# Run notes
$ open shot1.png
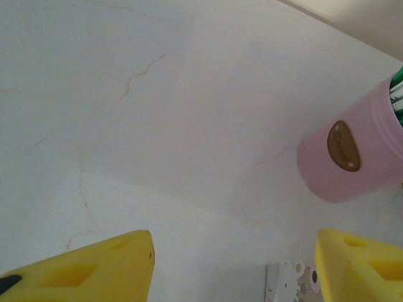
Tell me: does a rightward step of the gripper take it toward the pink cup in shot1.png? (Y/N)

Y

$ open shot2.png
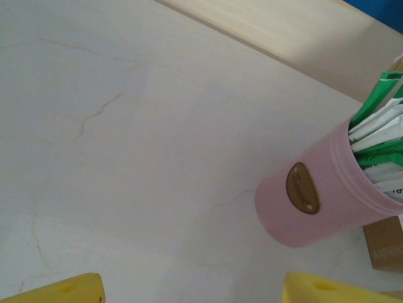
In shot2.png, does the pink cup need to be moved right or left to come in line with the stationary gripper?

left

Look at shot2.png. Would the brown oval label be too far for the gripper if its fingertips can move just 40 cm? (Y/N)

N

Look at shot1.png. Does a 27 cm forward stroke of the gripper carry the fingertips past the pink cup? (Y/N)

Y

